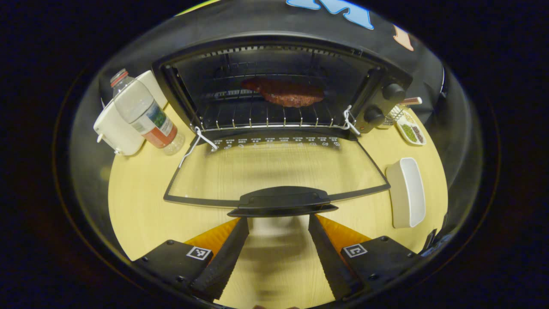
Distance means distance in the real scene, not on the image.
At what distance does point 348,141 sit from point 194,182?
0.281 m

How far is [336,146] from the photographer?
22.6 cm

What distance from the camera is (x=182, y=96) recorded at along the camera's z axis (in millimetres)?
141

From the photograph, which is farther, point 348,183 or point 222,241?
point 348,183

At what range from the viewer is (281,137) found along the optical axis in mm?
222

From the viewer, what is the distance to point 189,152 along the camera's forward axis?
8.38 inches

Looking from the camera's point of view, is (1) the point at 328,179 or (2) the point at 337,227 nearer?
(2) the point at 337,227

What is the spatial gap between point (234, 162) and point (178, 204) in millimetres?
130

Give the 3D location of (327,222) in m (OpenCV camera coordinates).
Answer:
(0.053, 0.074, 0.118)

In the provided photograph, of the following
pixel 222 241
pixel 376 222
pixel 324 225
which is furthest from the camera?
pixel 376 222

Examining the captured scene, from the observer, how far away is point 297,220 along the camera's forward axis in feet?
0.558

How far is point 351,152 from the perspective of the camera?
221 millimetres

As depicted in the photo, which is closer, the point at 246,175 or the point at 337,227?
the point at 337,227

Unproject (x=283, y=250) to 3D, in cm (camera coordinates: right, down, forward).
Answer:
(1.2, 14.5, 14.7)

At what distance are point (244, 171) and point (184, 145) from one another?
0.479 ft

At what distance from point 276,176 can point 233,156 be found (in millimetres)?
78

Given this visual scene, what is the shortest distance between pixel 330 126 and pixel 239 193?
184 mm

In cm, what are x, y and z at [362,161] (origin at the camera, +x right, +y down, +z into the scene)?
(15.9, 0.7, 21.4)

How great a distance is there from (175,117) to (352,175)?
16.39 inches

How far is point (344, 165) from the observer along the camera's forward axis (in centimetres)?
20.9

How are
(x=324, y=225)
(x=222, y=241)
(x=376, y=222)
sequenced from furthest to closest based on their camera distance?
(x=376, y=222), (x=324, y=225), (x=222, y=241)

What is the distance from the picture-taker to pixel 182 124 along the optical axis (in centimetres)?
25.5

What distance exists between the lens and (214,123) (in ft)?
0.645
